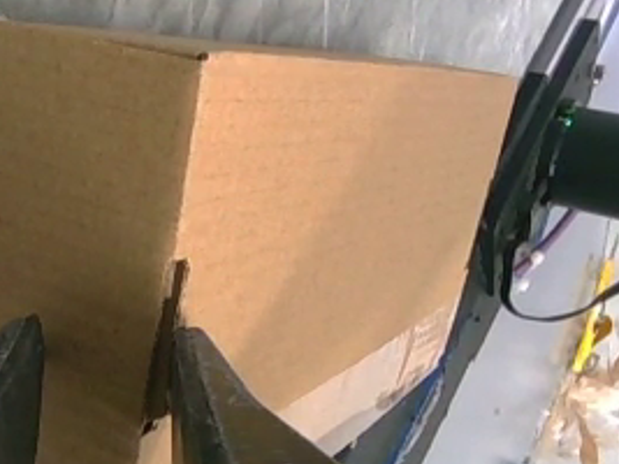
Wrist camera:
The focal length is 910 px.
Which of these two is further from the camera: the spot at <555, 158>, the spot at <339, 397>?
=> Of the spot at <555, 158> and the spot at <339, 397>, the one farther from the camera is the spot at <555, 158>.
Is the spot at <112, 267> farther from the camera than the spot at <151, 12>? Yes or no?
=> No.
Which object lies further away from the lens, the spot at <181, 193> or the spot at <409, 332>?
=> Of the two, the spot at <181, 193> and the spot at <409, 332>, the farther is the spot at <409, 332>.
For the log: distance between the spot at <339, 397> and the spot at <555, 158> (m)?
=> The Euclidean distance from the spot at <339, 397> to the spot at <555, 158> measures 0.382 m.
